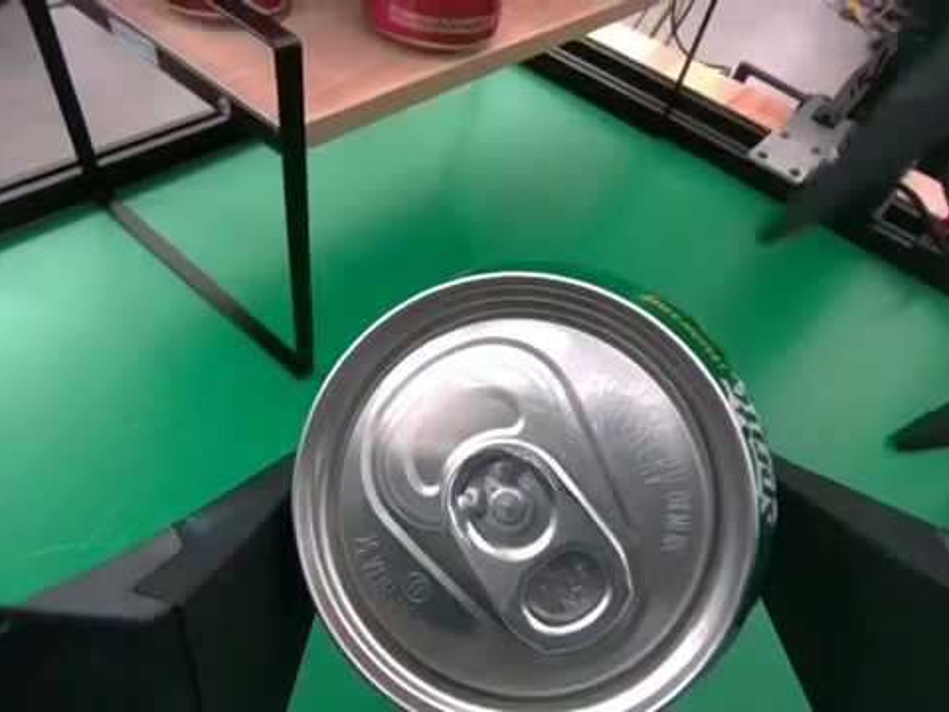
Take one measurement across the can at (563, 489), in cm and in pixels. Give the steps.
Real span ≈ 6.0 cm
Edge pixels: (293, 489), (774, 489)
Span in the image = 774 - 293 = 481 px
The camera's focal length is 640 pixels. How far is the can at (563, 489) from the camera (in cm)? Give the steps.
Depth = focal length × real span / span in the image = 640 × 6.0 / 481 = 8.0 cm
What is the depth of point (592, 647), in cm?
7.7
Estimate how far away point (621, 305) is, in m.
0.081
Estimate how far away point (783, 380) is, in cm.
40.3
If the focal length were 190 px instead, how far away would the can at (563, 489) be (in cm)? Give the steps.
Depth = focal length × real span / span in the image = 190 × 6.0 / 481 = 2.4 cm
